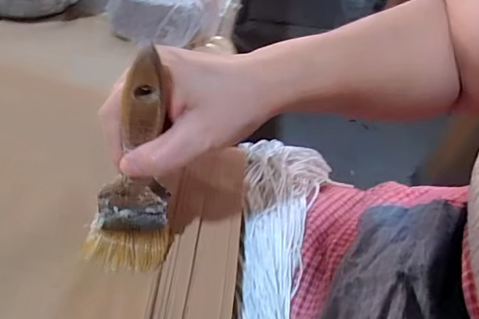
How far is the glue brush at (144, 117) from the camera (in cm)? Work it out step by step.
Opposite edges: (155, 47), (105, 262)
Actual span across the view ≈ 13.1 cm
Apparent span = sqrt((155 - 105)^2 + (262 - 47)^2) = 221 px
Focal length ≈ 420 px
Distance from the camera = focal length * actual span / apparent span = 420 * 13.1 / 221 = 24.9 cm
